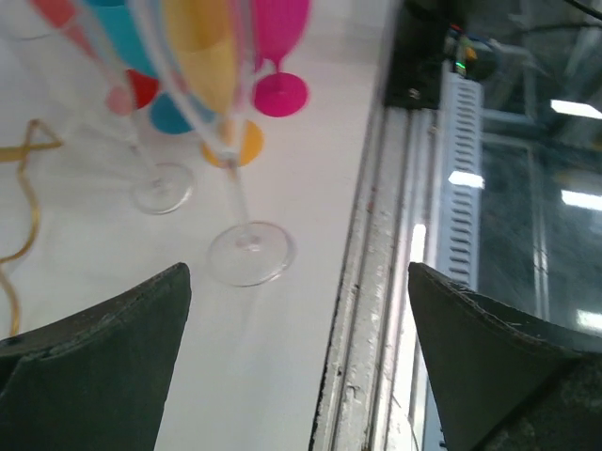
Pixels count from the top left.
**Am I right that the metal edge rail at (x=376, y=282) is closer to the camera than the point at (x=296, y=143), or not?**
yes

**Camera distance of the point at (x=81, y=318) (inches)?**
4 inches

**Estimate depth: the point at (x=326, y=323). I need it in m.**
0.34 metres

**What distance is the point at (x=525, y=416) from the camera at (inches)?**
3 inches

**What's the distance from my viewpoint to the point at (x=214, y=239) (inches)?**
15 inches

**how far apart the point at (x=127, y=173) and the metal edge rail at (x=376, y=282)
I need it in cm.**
30 centimetres

